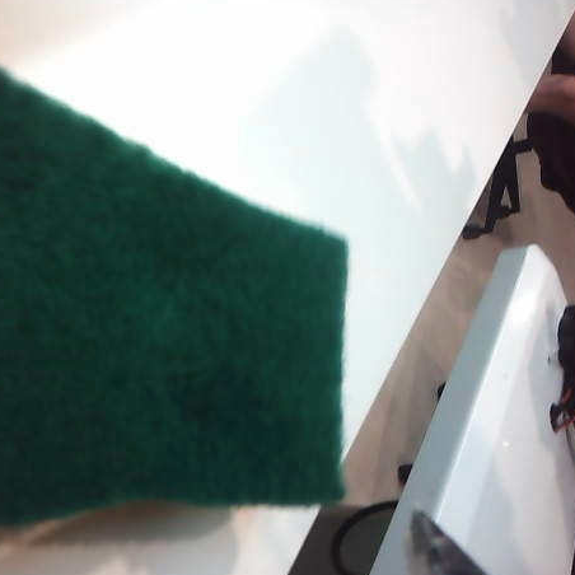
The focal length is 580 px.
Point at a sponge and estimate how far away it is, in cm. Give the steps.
Location: (102, 331)
Endpoints: (95, 506), (101, 126)
Span in pixels = sqrt((101 - 95)^2 + (506 - 126)^2) = 380 px
Physical span: about 6.5 cm
Depth = focal length * physical span / span in pixels = 580 * 6.5 / 380 = 9.9 cm
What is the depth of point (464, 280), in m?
2.15
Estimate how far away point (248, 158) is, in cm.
17.5
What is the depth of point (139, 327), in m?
0.10
